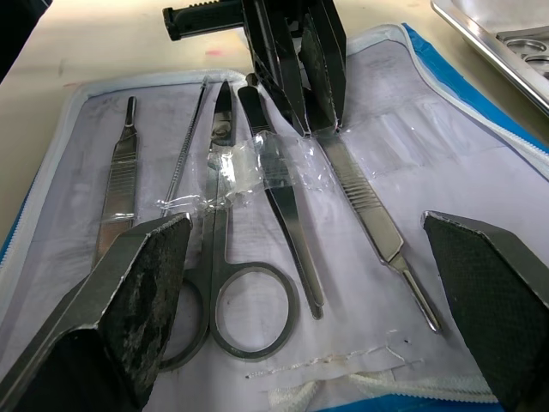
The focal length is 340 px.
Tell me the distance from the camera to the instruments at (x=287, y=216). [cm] 10.2 centimeters.
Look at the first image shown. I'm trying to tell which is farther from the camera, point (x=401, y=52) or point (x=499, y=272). Point (x=401, y=52).
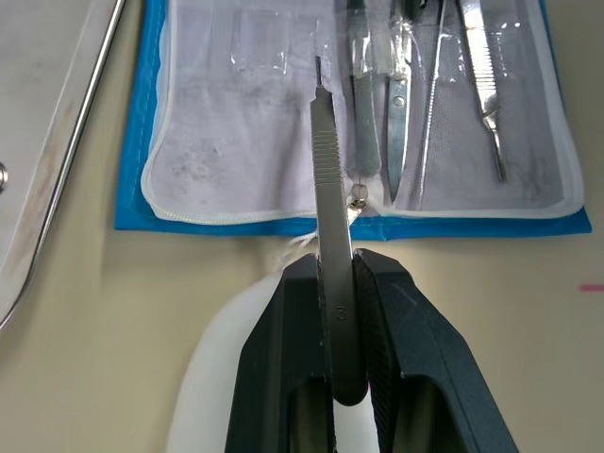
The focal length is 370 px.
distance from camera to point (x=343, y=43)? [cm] 15.6 centimeters.
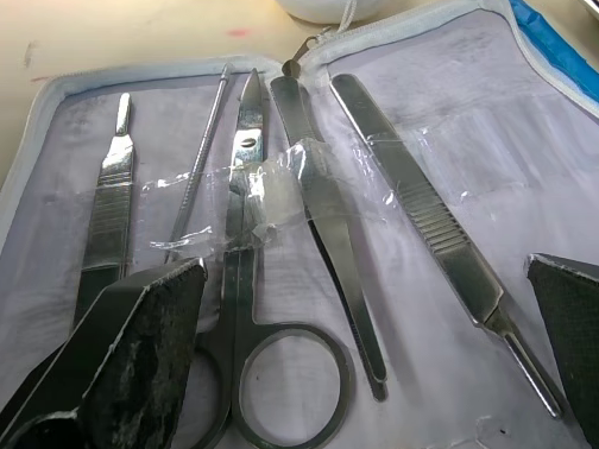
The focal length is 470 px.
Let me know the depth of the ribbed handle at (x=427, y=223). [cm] 10.5 centimeters.
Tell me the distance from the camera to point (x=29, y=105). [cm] 15.9 centimeters.
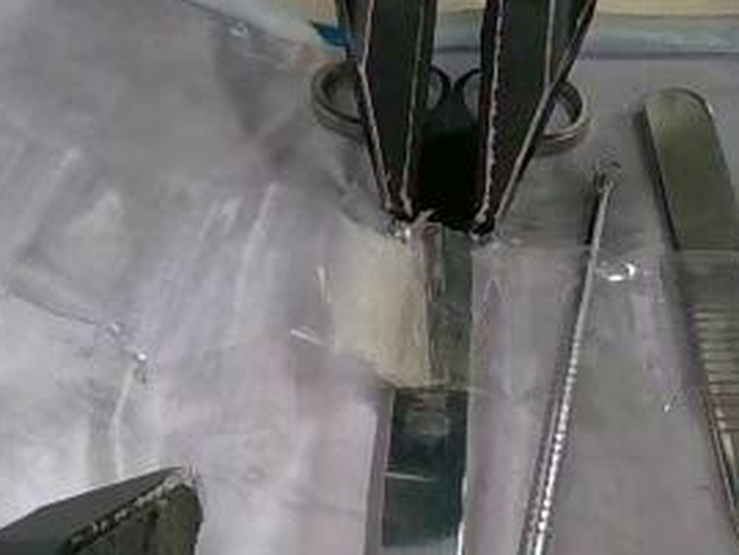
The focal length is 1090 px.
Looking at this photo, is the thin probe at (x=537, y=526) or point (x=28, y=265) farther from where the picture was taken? Point (x=28, y=265).
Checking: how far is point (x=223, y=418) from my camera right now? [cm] 11.2 centimeters.
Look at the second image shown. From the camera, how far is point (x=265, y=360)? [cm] 6.3 centimeters.
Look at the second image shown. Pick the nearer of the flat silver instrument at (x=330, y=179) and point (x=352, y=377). Point (x=352, y=377).
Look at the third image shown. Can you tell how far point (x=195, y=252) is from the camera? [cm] 10.8 centimeters.
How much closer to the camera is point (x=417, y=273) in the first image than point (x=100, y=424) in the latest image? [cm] 2.3 centimeters.
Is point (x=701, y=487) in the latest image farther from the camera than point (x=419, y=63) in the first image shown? No.
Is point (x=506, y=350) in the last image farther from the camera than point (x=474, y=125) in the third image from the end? No.
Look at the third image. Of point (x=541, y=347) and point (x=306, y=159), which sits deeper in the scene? Point (x=306, y=159).
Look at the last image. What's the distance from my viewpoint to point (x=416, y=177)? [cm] 14.0 centimeters.
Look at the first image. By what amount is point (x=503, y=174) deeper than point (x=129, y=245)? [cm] 2.9 centimeters.
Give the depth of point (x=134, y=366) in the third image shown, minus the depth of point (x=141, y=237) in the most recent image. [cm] -6.8 centimeters.
